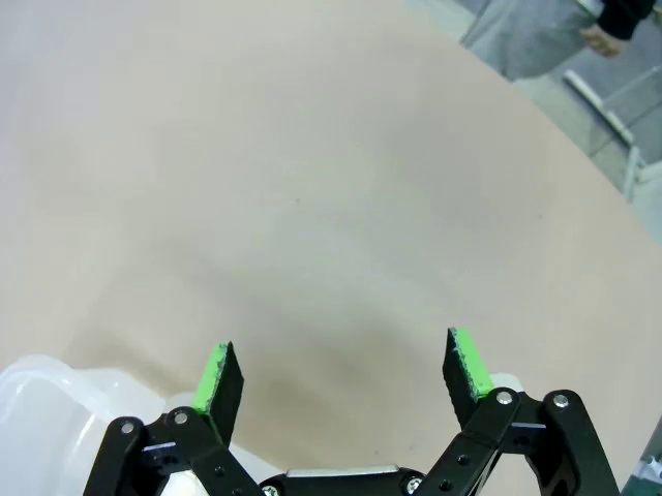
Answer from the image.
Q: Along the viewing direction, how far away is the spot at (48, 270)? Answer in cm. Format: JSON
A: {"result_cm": 21.8}
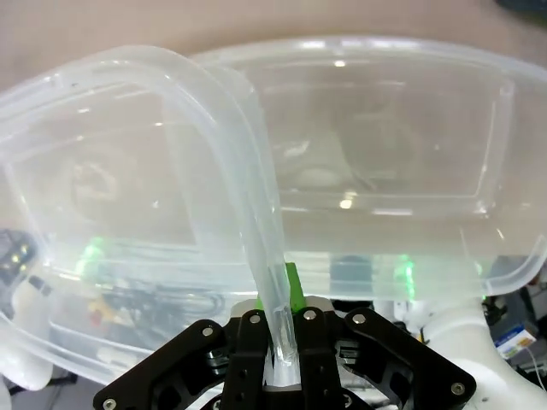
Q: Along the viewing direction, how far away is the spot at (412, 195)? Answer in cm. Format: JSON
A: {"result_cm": 30.9}
